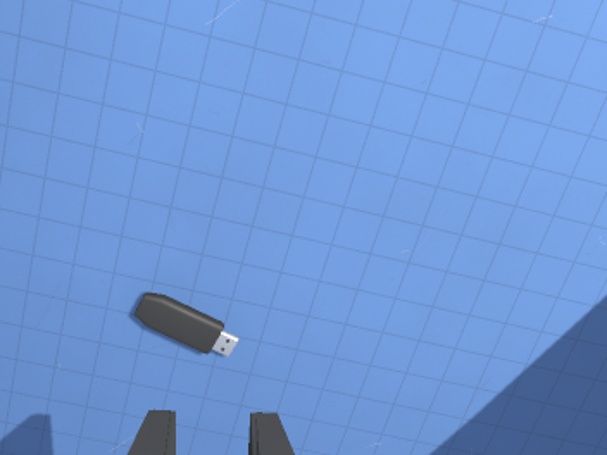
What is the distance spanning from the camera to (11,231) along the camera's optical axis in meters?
0.226

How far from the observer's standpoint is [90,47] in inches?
8.28

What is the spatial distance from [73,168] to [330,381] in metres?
0.117

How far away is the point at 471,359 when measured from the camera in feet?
0.856

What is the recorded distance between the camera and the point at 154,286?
0.238 m

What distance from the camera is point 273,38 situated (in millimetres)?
216

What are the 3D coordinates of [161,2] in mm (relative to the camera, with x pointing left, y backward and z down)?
(41, -209, -65)

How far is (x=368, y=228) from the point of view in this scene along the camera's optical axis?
0.240 meters

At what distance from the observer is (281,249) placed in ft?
0.783

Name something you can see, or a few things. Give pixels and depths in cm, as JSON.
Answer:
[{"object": "plug", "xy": [185, 324], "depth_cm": 23.8}]

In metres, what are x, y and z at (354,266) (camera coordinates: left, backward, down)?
(-0.017, -0.244, 0.013)

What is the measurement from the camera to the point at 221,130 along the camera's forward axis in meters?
0.223
